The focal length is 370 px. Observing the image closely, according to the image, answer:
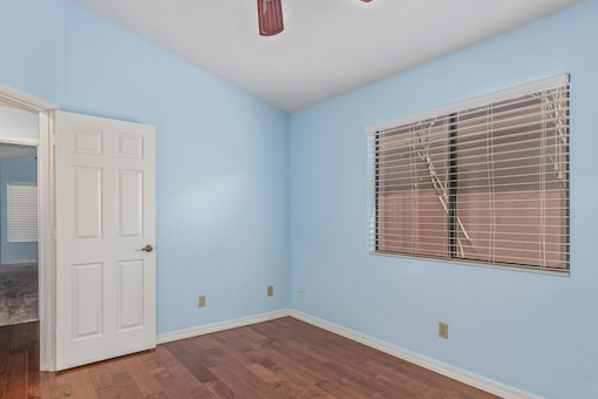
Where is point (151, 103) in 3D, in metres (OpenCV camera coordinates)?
(-1.40, -0.90, 3.48)

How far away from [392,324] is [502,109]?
1.91m

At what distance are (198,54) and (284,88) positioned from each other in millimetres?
900

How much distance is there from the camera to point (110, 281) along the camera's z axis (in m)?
3.08

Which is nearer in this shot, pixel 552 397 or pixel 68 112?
pixel 552 397

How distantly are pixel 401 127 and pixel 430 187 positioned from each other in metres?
0.60

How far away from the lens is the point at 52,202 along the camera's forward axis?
114 inches

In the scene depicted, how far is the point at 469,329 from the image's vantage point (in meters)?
2.68

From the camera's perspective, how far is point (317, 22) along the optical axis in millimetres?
2715

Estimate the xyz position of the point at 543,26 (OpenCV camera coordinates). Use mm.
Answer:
(1527, -1079, 2382)

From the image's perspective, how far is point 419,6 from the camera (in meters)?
2.38

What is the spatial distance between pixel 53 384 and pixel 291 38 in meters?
3.16

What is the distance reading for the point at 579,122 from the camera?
2227 millimetres

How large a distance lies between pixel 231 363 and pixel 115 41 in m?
2.99

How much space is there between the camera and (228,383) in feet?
8.62

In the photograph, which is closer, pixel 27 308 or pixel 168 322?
pixel 168 322

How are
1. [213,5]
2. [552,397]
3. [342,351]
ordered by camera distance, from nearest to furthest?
[552,397] < [213,5] < [342,351]

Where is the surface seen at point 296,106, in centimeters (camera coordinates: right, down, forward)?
(-4, -107, 425)

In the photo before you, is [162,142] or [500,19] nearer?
[500,19]

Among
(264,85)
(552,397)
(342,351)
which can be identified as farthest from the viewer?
(264,85)

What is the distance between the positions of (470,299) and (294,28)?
7.86ft

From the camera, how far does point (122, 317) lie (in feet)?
10.2

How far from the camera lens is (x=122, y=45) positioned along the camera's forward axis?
3320 millimetres
